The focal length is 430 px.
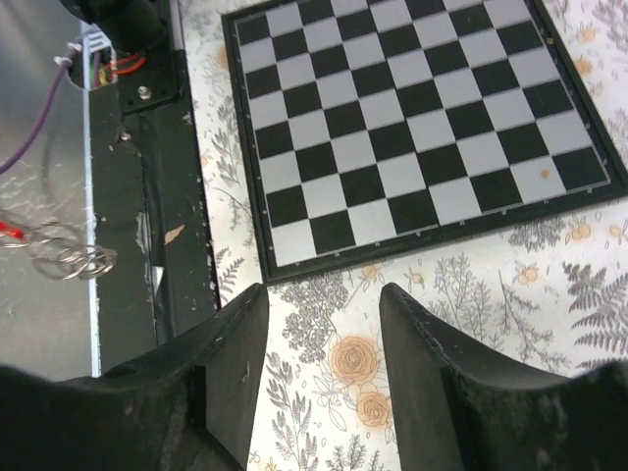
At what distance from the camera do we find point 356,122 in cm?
40.1

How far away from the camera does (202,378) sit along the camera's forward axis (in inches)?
2.93

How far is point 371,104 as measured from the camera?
40.4 cm

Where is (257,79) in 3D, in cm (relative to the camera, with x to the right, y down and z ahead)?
(-5.8, -16.0, 44.0)

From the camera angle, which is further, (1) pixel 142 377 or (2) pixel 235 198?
(2) pixel 235 198

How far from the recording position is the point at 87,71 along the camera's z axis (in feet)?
1.704

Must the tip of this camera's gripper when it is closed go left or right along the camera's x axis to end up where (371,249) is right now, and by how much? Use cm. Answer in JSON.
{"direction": "right", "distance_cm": 4.6}

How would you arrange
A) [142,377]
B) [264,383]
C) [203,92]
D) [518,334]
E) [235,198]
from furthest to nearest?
[203,92] > [235,198] > [264,383] > [518,334] > [142,377]

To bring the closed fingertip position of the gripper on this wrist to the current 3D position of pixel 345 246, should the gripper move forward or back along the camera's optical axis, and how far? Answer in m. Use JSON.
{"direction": "forward", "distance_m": 0.218}

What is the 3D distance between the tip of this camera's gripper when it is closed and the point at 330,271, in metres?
0.216

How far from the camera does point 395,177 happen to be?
1.236ft

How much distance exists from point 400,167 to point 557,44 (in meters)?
0.188

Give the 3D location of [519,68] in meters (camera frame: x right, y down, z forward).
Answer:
(0.190, -0.155, 0.386)

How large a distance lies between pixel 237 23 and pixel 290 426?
416 millimetres

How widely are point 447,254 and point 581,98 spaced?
0.181 m

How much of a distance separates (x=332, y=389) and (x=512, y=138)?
0.266 metres

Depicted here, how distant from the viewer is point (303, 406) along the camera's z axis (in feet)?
1.158

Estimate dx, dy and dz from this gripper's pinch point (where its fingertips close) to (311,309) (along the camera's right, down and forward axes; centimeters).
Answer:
(-0.5, 4.6, 22.8)

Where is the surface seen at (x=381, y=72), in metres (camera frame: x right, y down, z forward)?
(0.066, -0.159, 0.413)

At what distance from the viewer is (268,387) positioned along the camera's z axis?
0.364 metres

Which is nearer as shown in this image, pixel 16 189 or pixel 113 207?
pixel 113 207

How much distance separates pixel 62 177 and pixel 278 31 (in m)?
0.286

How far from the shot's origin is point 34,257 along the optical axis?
0.450 meters

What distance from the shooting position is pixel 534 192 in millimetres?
349

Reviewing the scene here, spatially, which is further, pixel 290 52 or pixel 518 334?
pixel 290 52

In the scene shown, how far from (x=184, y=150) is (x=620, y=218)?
417 millimetres

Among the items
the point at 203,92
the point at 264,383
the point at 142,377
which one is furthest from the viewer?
the point at 203,92
